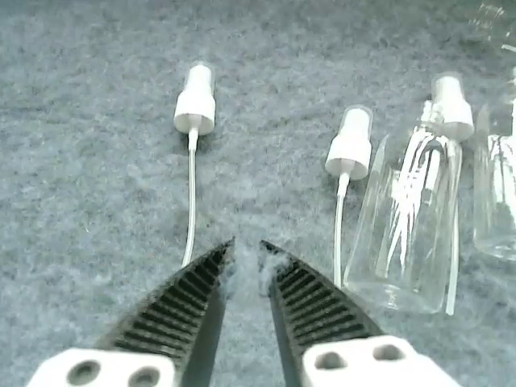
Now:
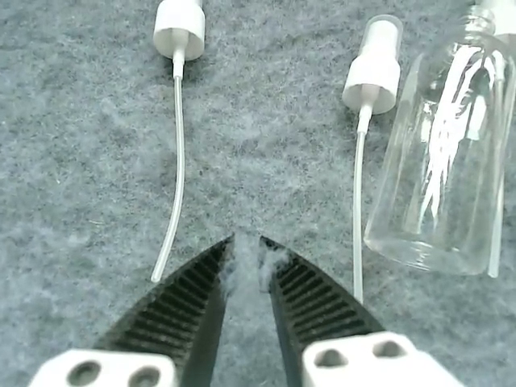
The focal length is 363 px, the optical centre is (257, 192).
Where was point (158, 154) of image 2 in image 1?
[172, 209]
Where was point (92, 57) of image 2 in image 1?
[121, 131]
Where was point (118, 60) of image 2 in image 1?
[143, 133]
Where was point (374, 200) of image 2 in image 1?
[351, 250]
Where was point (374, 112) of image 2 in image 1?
[351, 178]
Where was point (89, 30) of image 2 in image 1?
[121, 110]
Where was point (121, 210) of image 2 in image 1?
[139, 255]
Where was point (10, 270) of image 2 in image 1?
[41, 305]
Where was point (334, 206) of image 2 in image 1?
[319, 255]
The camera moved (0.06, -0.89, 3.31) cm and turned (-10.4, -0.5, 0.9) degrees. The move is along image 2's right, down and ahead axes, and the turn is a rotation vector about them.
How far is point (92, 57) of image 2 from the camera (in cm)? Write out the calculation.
In image 1: (121, 131)
Lens distortion: small
Without the rotation = (121, 131) rotated by (10.4, 0.5, -0.9) degrees = (117, 63)
Parallax in x = 117 - 92 = 25 px
Pixels from centre = 117 - 257 = -140 px
Depth = (focal length × move right - pixels from centre × move ahead) / parallax = (363 × 0.06 - (-140) × 3.31) / 25 = (21.78 - (-463.4)) / 25 = 485.18 / 25 = 19.4 cm
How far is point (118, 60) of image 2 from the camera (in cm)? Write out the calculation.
In image 1: (143, 133)
Lens distortion: small
Without the rotation = (143, 133) rotated by (10.4, 0.5, -0.9) degrees = (140, 65)
Parallax in x = 140 - 118 = 22 px
Pixels from centre = 140 - 257 = -117 px
Depth = (focal length × move right - pixels from centre × move ahead) / parallax = (363 × 0.06 - (-117) × 3.31) / 22 = (21.78 - (-387.27)) / 22 = 409.05 / 22 = 18.6 cm
